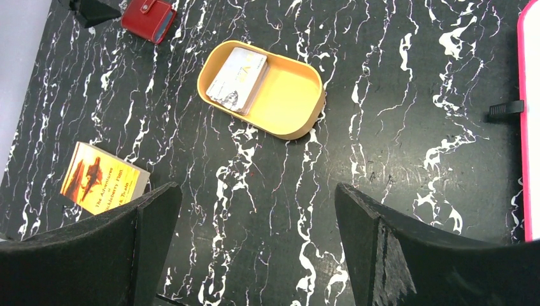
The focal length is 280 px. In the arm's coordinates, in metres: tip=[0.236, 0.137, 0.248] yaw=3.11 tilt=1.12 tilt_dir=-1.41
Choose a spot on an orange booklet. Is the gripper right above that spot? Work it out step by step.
Orange booklet: pixel (106, 182)
Spot straight below the gripper: (330, 203)
Gap right in the picture ≈ -0.384 m
Gap up in the picture ≈ 0.046 m
Picture right, in the arm's axes = (cos(yaw), sin(yaw)) = (cos(3.11), sin(3.11)) = (-1.000, 0.032)
Picture up, in the arm's axes = (-sin(yaw), cos(yaw)) = (-0.032, -1.000)
Move = gap right × picture right + gap up × picture up = -0.384 × (-1.000, 0.032) + 0.046 × (-0.032, -1.000) = (0.383, -0.058) m
Target = tip + move = (0.236, 0.137) + (0.383, -0.058) = (0.619, 0.079) m
Length of the move = √(0.383² + (-0.058)²) = 0.387 m
Lined up (within 0.02 m)? 0.387 ≥ 0.02, so no
